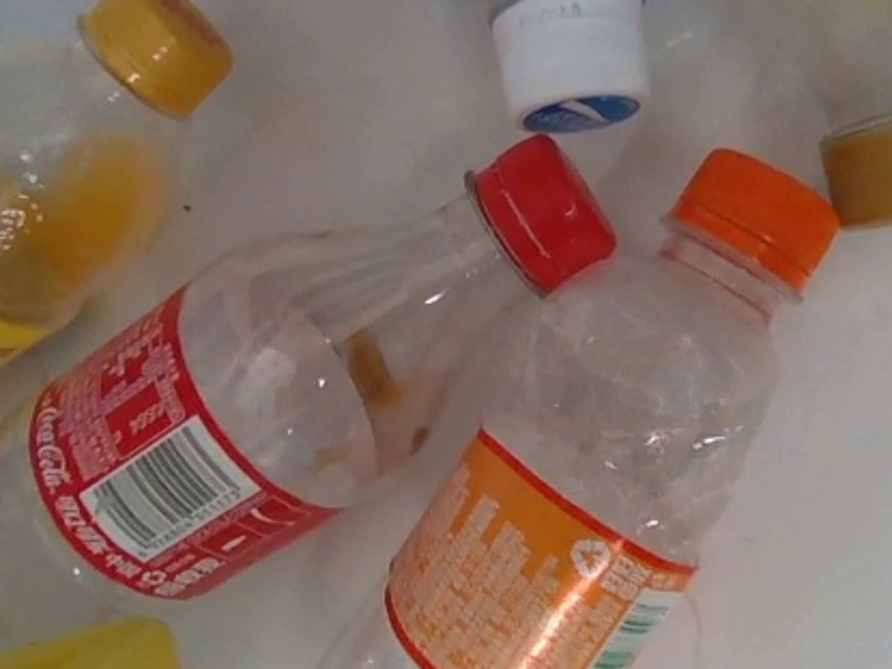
1. Ranking the objects by how close they appear to the image's bottom edge, closest first, does the orange cap at column 753, row 218 rank above the red-label bottle at column 194, row 459?
no
2. If each object's y is its pixel distance from the top edge of the image, which is nearer zero, the red-label bottle at column 194, row 459 or the orange cap at column 753, row 218?
the orange cap
3. Suppose the orange cap at column 753, row 218 is moved to where the orange-label bottle at column 570, row 551 now sits. Which way does it go in the image, left or right?
left
4. A curtain drawn sideways across the camera's view hides the orange cap at column 753, row 218 sooner than the red-label bottle at column 194, row 459. Was it drawn from the left or right?
right
5. Sideways bump of the red-label bottle at column 194, row 459 with the gripper: trailing edge is left or right, camera view?
right
